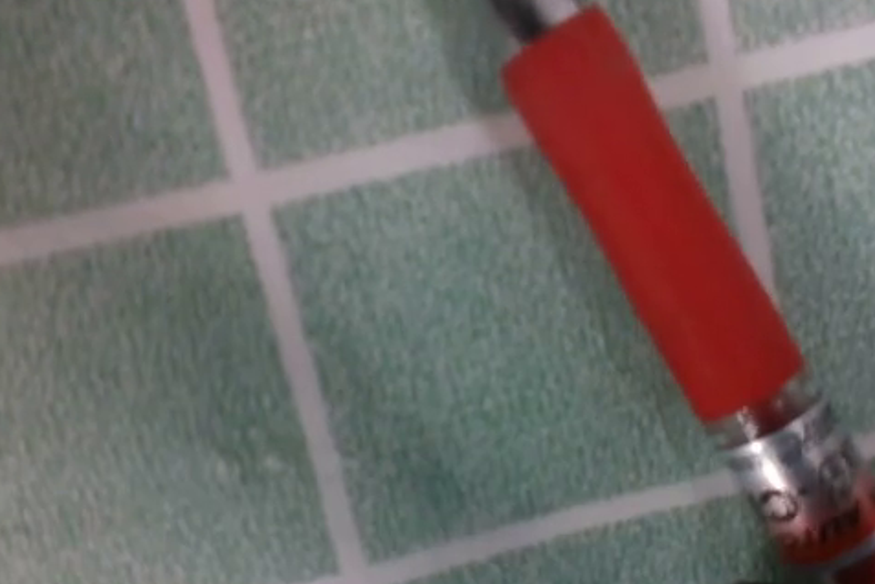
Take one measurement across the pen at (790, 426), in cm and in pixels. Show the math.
Real size ≈ 1.1 cm
Opposite edges: (726, 464), (829, 403)
Size in the image = sqrt((829 - 726)^2 + (464 - 403)^2) = 120 px
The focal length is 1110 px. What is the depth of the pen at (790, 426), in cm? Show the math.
Depth = focal length * real size / size in the image = 1110 * 1.1 / 120 = 10.2 cm
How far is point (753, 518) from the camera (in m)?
0.110
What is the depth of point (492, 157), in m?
0.102
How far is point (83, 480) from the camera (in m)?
0.105
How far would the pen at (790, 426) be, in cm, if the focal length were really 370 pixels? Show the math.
Depth = focal length * real size / size in the image = 370 * 1.1 / 120 = 3.4 cm
